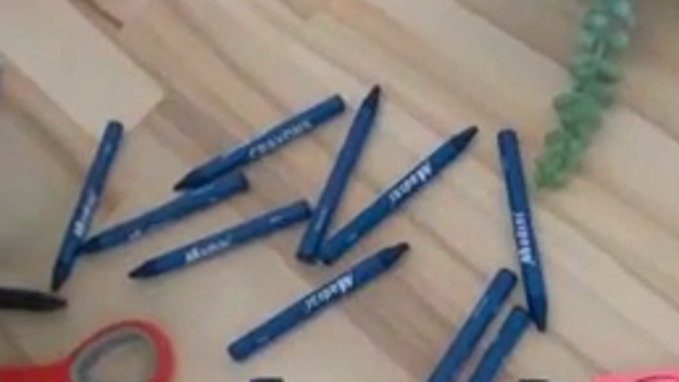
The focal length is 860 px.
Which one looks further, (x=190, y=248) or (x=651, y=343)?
(x=190, y=248)

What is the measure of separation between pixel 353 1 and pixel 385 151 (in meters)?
0.083

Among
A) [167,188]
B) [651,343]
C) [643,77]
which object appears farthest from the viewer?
[167,188]

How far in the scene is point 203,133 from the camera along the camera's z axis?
1.348 ft

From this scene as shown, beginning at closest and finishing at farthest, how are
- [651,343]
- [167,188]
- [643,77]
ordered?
[651,343] → [643,77] → [167,188]

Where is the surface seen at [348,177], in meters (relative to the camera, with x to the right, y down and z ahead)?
(0.004, -0.005, 0.380)

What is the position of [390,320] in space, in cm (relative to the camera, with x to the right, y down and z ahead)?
(2.1, 5.4, 35.1)

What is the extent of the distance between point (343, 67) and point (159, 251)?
0.398 ft

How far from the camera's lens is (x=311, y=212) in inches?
14.93

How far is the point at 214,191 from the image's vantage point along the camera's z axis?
39.2 centimetres

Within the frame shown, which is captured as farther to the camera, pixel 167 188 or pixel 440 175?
pixel 167 188

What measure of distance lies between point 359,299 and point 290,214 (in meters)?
0.050

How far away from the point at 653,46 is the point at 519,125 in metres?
0.066

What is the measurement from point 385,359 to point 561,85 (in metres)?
0.141

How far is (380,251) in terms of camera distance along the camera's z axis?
1.178 feet

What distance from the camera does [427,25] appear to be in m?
0.405

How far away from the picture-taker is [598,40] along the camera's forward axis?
1.198ft

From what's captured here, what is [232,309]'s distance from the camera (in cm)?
37.0

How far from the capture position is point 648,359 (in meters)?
0.321

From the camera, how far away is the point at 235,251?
38.1 centimetres

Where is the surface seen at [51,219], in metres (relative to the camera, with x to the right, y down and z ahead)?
(-0.140, 0.014, 0.411)

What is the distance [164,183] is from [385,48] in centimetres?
12.1
